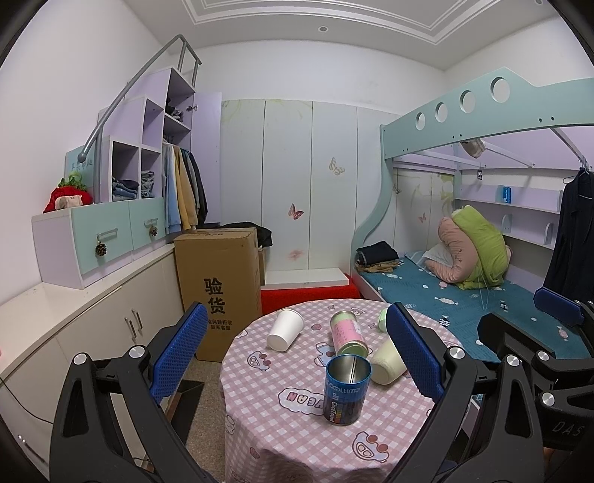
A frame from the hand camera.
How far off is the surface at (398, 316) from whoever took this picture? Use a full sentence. The depth of the surface at (398, 316) is 10 centimetres.
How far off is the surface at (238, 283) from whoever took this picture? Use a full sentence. The depth of the surface at (238, 283) is 120 centimetres.
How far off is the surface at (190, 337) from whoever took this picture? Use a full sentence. The depth of the surface at (190, 337) is 9 centimetres.
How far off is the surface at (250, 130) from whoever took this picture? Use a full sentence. The depth of the surface at (250, 130) is 170 centimetres.
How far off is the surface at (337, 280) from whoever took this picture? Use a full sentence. The depth of the surface at (337, 280) is 170 centimetres.
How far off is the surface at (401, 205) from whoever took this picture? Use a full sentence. The depth of the surface at (401, 205) is 193 centimetres.
